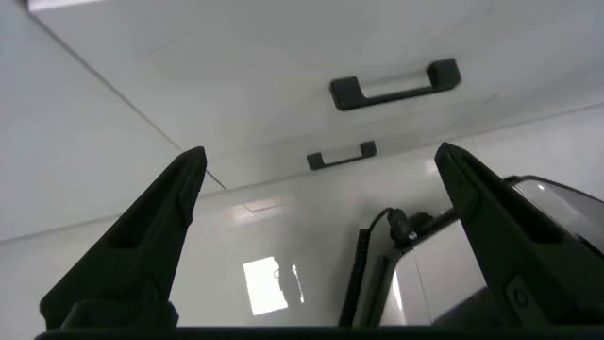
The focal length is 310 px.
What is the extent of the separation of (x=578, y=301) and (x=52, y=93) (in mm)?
222

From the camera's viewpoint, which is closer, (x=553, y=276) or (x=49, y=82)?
(x=553, y=276)

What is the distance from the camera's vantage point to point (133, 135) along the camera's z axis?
9.03 inches

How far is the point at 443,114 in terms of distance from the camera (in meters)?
0.404

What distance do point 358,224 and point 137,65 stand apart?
55.3cm

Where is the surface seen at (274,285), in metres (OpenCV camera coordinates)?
(-0.054, 0.223, 0.620)

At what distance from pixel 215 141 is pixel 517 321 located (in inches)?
9.91

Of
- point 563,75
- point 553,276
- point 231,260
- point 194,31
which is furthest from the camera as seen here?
point 231,260

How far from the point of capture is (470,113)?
1.434 ft

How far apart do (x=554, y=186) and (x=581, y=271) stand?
0.488m

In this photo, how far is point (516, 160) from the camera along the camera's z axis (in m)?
0.664

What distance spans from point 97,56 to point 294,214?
51.9cm

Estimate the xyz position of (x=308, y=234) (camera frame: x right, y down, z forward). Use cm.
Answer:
(1.4, 12.4, 63.6)

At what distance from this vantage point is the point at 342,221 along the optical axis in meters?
0.645

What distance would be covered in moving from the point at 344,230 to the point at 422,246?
23.8cm

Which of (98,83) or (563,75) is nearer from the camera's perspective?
(98,83)

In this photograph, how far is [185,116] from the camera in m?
0.221

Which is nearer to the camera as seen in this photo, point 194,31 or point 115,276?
point 115,276

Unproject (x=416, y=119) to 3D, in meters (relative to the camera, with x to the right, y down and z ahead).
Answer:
(0.147, -0.070, 0.396)

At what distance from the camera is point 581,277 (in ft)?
0.233

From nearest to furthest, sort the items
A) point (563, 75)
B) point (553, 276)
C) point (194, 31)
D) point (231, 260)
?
1. point (553, 276)
2. point (194, 31)
3. point (563, 75)
4. point (231, 260)

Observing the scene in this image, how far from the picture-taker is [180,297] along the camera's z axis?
0.601 m

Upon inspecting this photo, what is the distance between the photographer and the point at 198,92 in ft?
0.638
